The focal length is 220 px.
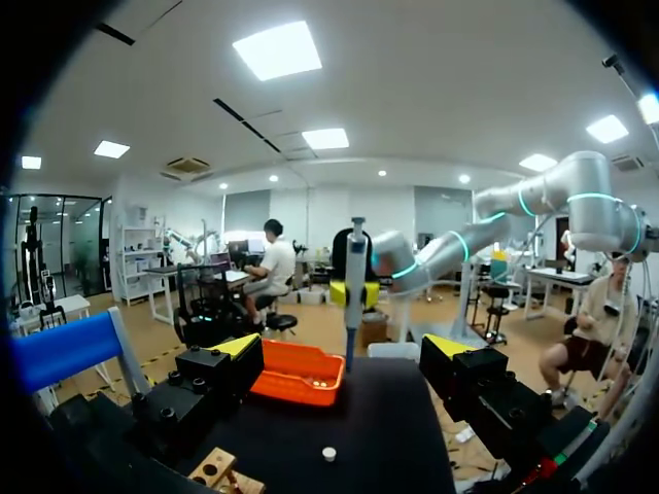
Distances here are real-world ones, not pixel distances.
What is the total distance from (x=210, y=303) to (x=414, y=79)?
269.6 centimetres

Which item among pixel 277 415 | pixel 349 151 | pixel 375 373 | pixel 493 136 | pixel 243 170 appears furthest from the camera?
pixel 243 170

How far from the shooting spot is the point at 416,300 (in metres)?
3.94

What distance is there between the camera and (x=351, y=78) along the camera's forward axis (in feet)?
4.99

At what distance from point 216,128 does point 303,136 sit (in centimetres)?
123.3

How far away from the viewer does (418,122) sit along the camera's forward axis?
226.4cm

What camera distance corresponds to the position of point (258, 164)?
3.76 m

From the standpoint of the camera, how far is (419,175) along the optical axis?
418.5 centimetres

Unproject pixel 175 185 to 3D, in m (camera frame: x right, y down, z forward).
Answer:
(-3.920, -1.705, 3.926)

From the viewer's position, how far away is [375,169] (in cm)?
400.4

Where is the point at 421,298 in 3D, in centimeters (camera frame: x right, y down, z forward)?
(159.1, 81.7, 400.8)

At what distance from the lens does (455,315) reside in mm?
2974

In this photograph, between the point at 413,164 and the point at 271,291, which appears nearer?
the point at 271,291

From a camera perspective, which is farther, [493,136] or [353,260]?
[493,136]

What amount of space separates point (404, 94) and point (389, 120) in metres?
0.62

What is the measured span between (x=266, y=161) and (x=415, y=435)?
170.05 inches

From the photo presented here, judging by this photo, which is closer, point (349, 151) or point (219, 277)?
point (219, 277)

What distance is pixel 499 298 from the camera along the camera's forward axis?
208.8 cm

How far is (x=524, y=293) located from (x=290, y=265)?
14.093ft

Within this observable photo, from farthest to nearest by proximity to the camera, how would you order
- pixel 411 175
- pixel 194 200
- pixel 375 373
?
pixel 194 200, pixel 411 175, pixel 375 373

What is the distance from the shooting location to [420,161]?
11.101 feet

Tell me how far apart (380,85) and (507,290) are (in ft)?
8.93

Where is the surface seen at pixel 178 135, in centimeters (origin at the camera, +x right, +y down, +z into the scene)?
(-219.7, -166.2, 201.9)
